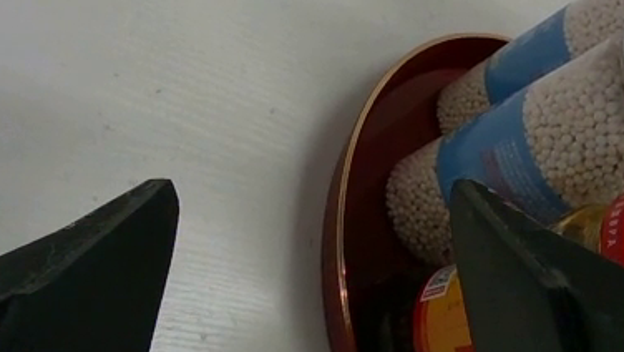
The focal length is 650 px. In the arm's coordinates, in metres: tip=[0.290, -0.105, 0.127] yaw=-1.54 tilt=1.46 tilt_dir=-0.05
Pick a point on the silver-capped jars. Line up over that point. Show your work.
Silver-capped jars: at (593, 122)
Spot straight below the gripper: (136, 308)
Offset right in the image: about 0.109 m
Offset up in the image: about 0.052 m
Image right, in the arm's axes = (cos(yaw), sin(yaw)) = (cos(-1.54), sin(-1.54)) = (0.031, -1.000)
Image up, in the arm's axes = (-sin(yaw), cos(yaw)) = (1.000, 0.031)
Move = offset right * image right + offset up * image up = 0.109 * (0.031, -1.000) + 0.052 * (1.000, 0.031) = (0.055, -0.107) m
New position = tip + move = (0.290, -0.105) + (0.055, -0.107) = (0.345, -0.212) m
Distance to move = sqrt(0.055^2 + (-0.107)^2) = 0.120 m
Already lined up (within 0.02 m)? 0.120 >= 0.02, so no
